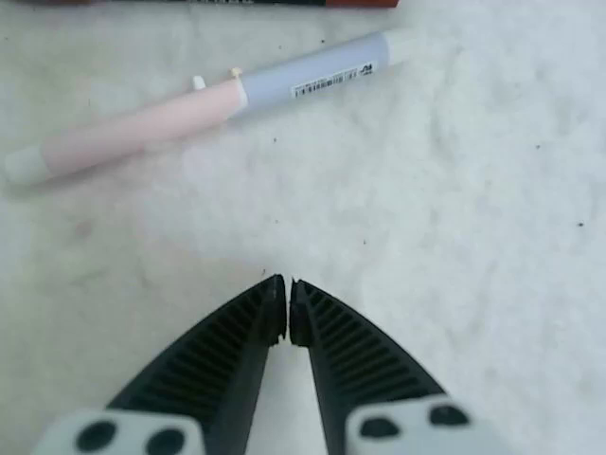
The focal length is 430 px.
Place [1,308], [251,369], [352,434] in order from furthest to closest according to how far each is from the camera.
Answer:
[1,308]
[251,369]
[352,434]

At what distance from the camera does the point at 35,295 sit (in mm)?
147

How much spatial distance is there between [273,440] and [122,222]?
0.300 ft

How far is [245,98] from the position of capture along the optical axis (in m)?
0.15

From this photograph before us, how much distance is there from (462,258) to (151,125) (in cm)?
11.9

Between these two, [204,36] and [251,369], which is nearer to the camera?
[251,369]

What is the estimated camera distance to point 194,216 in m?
0.15

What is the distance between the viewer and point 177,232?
5.98 inches

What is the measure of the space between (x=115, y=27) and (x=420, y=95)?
0.12 metres

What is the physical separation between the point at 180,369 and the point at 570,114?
0.16 meters

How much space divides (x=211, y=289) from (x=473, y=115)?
0.12 m

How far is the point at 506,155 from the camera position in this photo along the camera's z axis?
0.16m

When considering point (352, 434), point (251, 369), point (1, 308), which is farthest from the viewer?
point (1, 308)

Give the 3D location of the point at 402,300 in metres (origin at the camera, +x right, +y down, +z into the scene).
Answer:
(0.032, 0.026, 0.151)

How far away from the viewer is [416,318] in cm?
15.0

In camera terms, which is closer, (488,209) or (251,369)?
(251,369)

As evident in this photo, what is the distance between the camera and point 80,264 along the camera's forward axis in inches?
5.88

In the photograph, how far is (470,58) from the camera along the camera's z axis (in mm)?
161

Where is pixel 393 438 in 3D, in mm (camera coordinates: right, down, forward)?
(14, 35, 72)

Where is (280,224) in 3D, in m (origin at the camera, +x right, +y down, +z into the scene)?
(-0.012, -0.001, 0.154)

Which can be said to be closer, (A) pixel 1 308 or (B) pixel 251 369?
(B) pixel 251 369

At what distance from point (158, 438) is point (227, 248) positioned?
0.09 metres

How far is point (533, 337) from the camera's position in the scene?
5.92 inches
